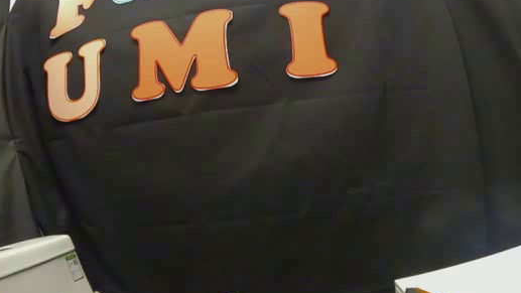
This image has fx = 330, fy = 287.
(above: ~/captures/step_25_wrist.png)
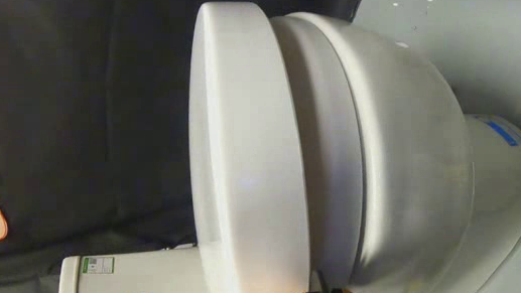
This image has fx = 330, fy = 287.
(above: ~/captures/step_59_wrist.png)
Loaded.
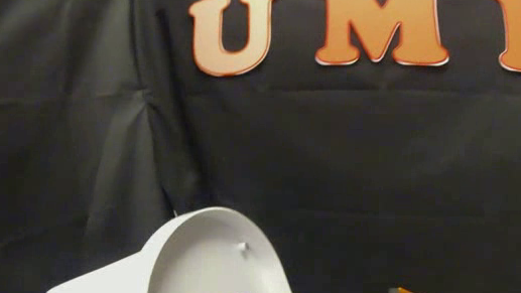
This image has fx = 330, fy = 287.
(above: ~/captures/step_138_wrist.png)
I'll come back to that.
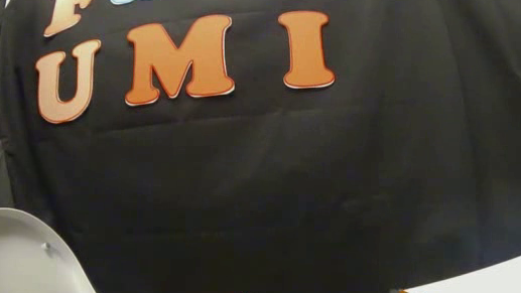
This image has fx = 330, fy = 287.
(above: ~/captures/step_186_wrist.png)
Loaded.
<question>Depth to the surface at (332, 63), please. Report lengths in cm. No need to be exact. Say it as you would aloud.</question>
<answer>one hundred seventeen centimetres</answer>
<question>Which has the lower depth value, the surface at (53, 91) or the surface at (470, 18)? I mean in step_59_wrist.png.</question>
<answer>the surface at (470, 18)</answer>
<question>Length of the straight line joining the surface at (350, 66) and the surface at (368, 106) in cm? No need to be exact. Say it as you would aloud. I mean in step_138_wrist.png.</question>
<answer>sixteen centimetres</answer>
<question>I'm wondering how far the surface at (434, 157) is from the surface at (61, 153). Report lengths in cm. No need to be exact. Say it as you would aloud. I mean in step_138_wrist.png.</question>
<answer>one hundred twenty-two centimetres</answer>
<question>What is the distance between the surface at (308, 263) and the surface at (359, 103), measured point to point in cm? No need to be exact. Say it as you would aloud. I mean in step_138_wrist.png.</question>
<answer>seventy-one centimetres</answer>
